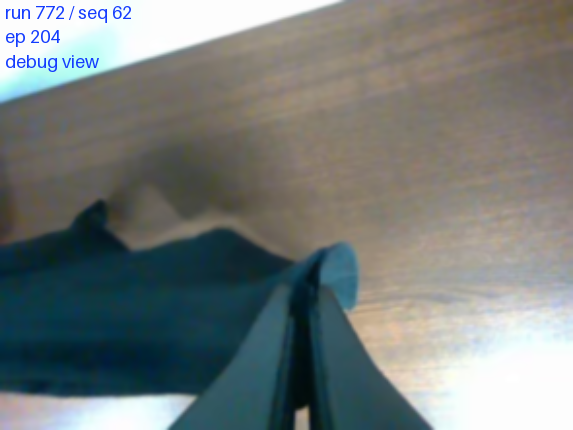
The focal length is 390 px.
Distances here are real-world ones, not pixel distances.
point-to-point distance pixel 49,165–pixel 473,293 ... 66 cm.
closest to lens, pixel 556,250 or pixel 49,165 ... Pixel 556,250.
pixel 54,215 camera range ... 63 cm.
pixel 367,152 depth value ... 50 cm.
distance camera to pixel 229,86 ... 57 cm.
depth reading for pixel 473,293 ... 45 cm.
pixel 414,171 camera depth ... 48 cm.
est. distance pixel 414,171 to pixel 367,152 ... 7 cm.
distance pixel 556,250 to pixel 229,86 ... 48 cm.
